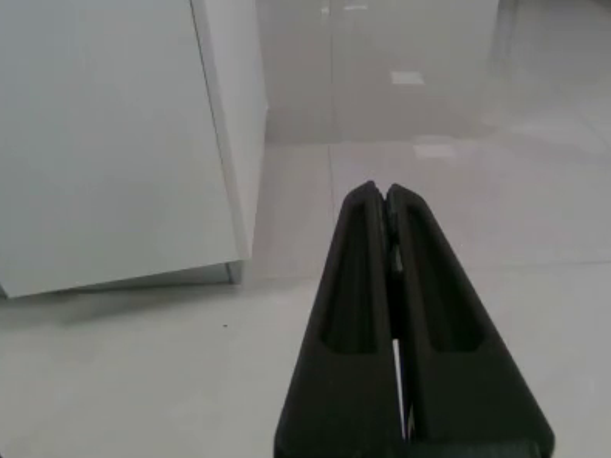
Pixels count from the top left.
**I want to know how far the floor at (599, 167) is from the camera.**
It's about 111.1cm away.

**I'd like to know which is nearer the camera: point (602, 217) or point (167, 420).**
Point (167, 420) is closer to the camera.

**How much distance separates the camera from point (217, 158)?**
73.8cm from the camera.

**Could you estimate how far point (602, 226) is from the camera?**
It's roughly 98.0cm from the lens.

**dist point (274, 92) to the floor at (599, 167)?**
It's about 81.1cm.

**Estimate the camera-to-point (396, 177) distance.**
It's 113.2cm away.

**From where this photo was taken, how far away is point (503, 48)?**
Around 157.4cm.

